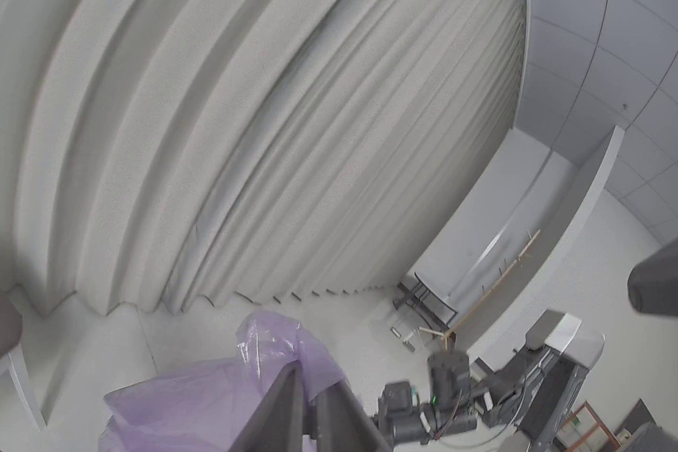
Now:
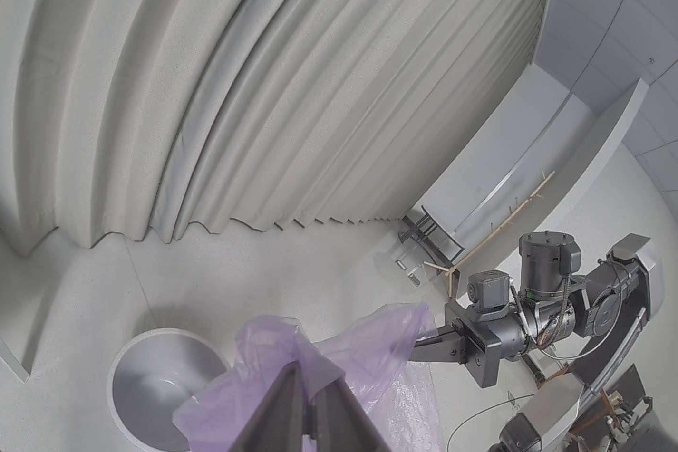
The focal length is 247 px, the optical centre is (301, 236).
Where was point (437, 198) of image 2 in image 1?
[430, 264]
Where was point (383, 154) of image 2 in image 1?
[375, 230]
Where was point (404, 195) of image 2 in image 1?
[397, 264]
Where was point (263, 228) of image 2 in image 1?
[262, 301]
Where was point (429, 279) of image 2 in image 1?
[424, 345]
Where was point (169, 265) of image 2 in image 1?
[176, 335]
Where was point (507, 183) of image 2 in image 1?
[496, 245]
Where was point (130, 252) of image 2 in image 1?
[142, 322]
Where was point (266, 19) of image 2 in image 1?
[274, 132]
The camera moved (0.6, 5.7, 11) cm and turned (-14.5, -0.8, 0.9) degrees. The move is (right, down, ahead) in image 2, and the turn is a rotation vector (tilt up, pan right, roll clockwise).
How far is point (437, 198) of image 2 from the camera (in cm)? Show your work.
In image 1: (430, 264)
Lens distortion: too large to triangulate
Depth by eye ≈ 308.8 cm
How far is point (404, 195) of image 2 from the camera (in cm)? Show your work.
In image 1: (397, 264)
Lens distortion: small
Without the rotation = (397, 264) rotated by (14.5, 0.8, -0.9) degrees = (401, 200)
Parallax in y = 200 - 195 = 5 px, too small to triangulate
Depth by eye ≈ 252.4 cm
